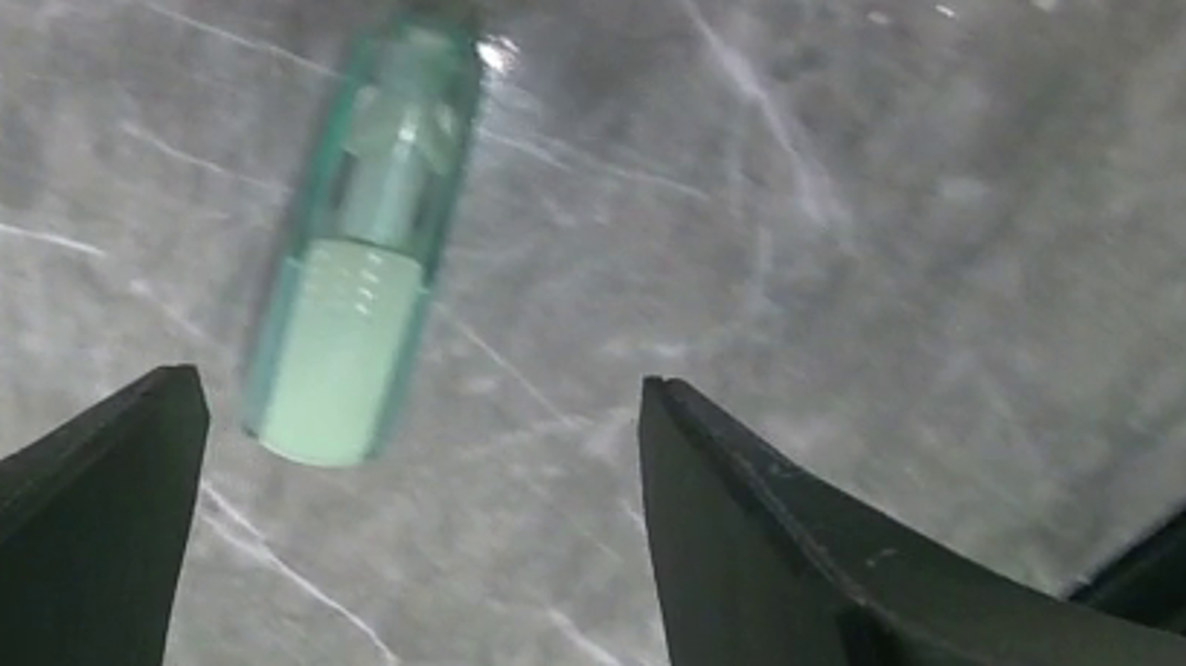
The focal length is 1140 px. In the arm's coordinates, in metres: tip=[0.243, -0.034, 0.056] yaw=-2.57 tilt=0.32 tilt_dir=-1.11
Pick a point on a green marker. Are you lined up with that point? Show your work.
Green marker: at (341, 327)
Spot straight below the gripper: (421, 241)
Offset right in the picture: about -0.014 m
Offset up in the picture: about -0.016 m
Picture right, in the arm's axes = (cos(yaw), sin(yaw)) = (cos(-2.57), sin(-2.57)) = (-0.841, -0.541)
Picture up, in the arm's axes = (-sin(yaw), cos(yaw)) = (0.541, -0.841)
Move = offset right * picture right + offset up * picture up = -0.014 * (-0.841, -0.541) + (-0.016) * (0.541, -0.841) = (0.003, 0.021) m
New position = tip + move = (0.243, -0.034) + (0.003, 0.021) = (0.246, -0.013) m
Length of the move = sqrt(0.003^2 + 0.021^2) = 0.021 m
Lined up (within 0.02 m)? 0.021 >= 0.02, so no
